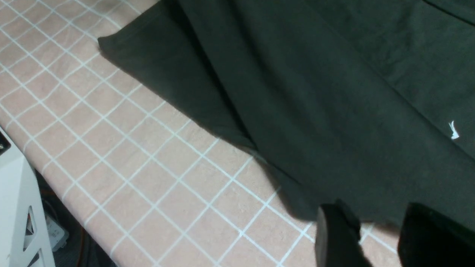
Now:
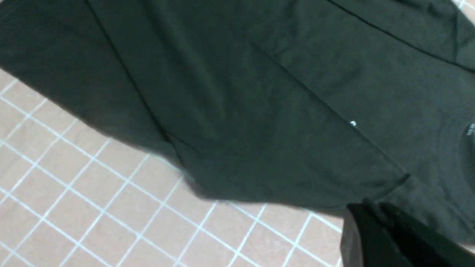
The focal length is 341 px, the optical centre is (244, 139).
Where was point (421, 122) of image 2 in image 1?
out of view
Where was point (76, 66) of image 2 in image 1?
[193, 74]
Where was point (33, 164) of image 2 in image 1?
[149, 157]
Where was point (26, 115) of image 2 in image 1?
[147, 114]
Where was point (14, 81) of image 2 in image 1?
[140, 85]
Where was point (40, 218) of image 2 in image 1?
[152, 205]
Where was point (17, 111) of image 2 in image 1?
[140, 110]
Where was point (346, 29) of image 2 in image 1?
[468, 41]
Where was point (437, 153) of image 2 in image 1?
out of view
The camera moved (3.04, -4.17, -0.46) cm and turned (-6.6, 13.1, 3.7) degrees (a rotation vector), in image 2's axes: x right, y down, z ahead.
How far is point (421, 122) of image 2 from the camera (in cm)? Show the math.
In image 1: out of view, so can't triangulate
Depth ≈ 43.5 cm
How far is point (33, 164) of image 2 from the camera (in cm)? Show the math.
In image 1: (149, 157)
Lens distortion: small
Without the rotation = (149, 157) rotated by (6.6, -13.1, -3.7) degrees = (58, 127)
Parallax in y = 127 - 164 = -37 px
Pixels from centre = 127 - 139 = -12 px
Depth = (focal length × move down - pixels from centre × move ahead) / parallax = (341 × (-4.17) - (-12) × (-0.46)) / (-37) = (-1421.97 - 5.52) / (-37) = -1427.49 / (-37) = 38.6 cm
